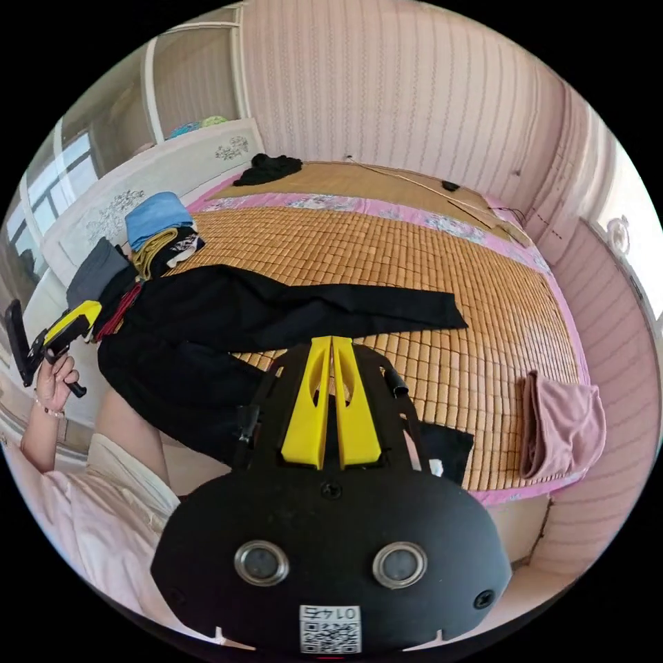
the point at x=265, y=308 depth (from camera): 16 inches.
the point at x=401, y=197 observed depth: 31 inches.
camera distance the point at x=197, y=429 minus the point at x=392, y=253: -10 inches.
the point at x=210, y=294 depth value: 16 inches.
